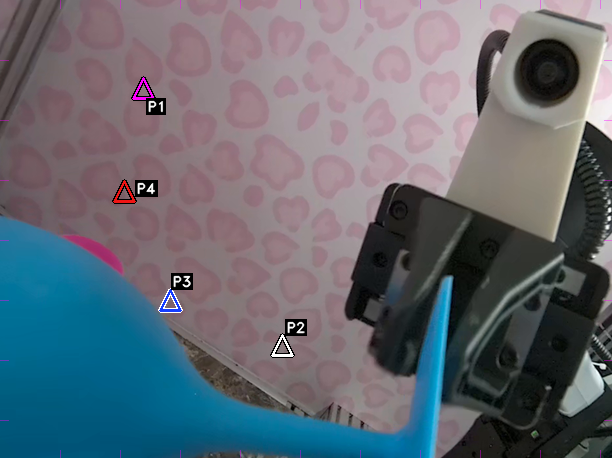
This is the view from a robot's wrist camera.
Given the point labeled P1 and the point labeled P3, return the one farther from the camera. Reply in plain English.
My answer is the point labeled P3.
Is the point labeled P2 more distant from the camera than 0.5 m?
yes
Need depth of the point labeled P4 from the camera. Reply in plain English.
Approximately 0.831 m.
